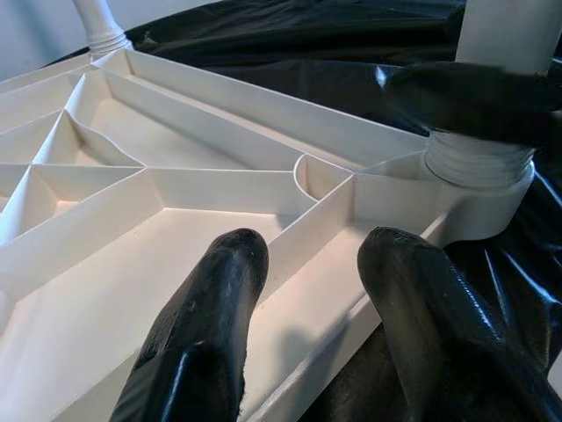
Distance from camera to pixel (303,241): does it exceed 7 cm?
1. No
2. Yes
2. Yes
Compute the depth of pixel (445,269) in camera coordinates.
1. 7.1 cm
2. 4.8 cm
1. 7.1 cm
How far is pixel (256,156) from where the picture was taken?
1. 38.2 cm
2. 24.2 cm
2. 24.2 cm
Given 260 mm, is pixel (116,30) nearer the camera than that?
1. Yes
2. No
2. No
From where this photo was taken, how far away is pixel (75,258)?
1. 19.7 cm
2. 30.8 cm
1. 19.7 cm
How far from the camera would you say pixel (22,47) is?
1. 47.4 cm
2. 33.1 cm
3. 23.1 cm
1. 47.4 cm
